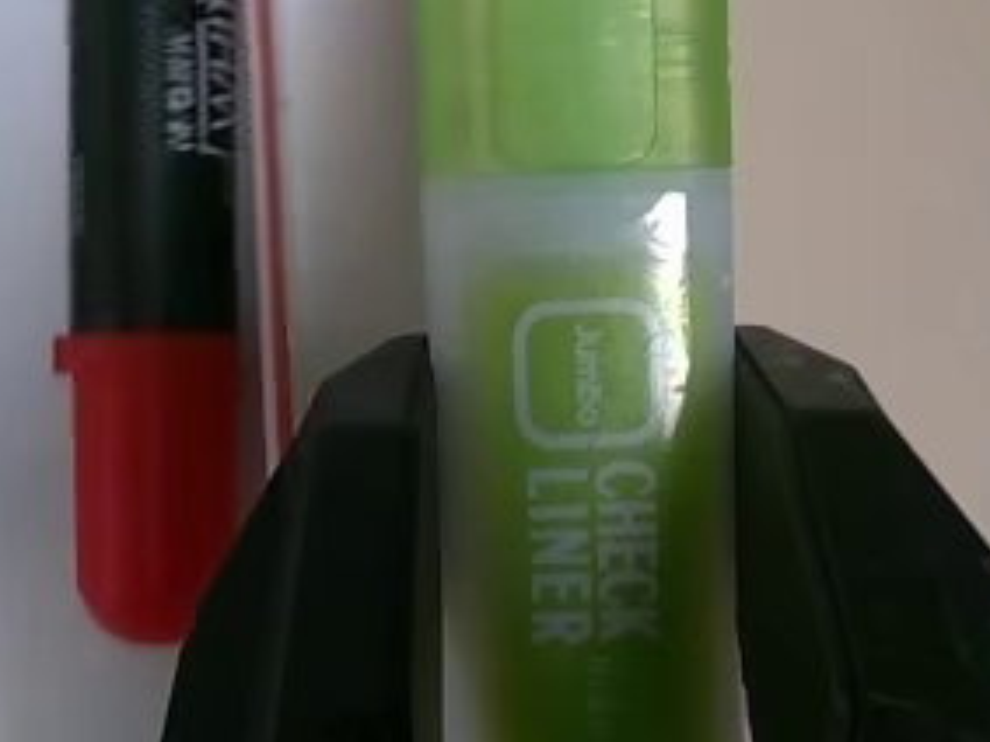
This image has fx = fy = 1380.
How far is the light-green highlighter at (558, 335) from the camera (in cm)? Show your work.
Real size ≈ 2.4 cm
Edges: (432, 340), (733, 330)
Size in pixels = √((733 - 432)² + (340 - 330)²) = 301 px
Distance from the camera = focal length × real size / size in pixels = 1380 × 2.4 / 301 = 11.0 cm
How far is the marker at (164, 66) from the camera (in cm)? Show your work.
Real size ≈ 1.8 cm
Edges: (71, 66), (239, 66)
Size in pixels = 239 - 71 = 168 px
Distance from the camera = focal length × real size / size in pixels = 1380 × 1.8 / 168 = 14.8 cm
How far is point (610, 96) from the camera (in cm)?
10.6
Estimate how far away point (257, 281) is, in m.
0.15
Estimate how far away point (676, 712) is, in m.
0.11
